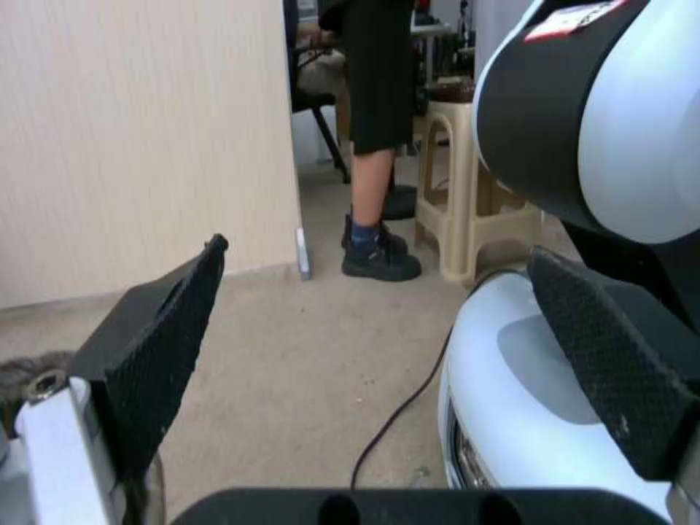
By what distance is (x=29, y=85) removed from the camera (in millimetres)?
1042

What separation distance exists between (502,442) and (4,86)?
145.4cm

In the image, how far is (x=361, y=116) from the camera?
3.518ft

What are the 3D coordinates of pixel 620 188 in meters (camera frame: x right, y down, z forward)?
(0.194, -0.040, 0.254)

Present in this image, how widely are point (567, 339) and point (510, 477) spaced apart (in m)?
0.33

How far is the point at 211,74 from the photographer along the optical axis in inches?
43.99

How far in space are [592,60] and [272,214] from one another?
1098mm

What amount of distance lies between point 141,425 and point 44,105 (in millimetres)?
1378

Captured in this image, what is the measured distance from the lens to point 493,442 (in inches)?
15.82

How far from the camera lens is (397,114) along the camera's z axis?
107.2 centimetres

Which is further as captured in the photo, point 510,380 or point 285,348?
point 285,348

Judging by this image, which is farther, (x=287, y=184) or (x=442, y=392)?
(x=287, y=184)

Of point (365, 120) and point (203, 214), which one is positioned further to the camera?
point (203, 214)

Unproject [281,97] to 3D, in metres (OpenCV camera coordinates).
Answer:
(-0.235, -0.409, 1.166)

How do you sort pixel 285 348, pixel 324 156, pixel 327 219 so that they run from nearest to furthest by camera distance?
pixel 285 348
pixel 327 219
pixel 324 156

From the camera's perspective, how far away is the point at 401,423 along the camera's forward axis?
0.70 meters

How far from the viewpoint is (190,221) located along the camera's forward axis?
1.22m

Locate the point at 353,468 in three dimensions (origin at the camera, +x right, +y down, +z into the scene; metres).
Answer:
(0.002, 0.274, 0.629)

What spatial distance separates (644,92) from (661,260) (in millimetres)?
148

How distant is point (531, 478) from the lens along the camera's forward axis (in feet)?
1.14

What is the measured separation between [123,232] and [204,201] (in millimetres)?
281

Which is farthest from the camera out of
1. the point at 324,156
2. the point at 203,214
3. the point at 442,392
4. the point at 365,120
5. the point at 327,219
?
the point at 324,156

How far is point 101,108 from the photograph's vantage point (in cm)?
108.8
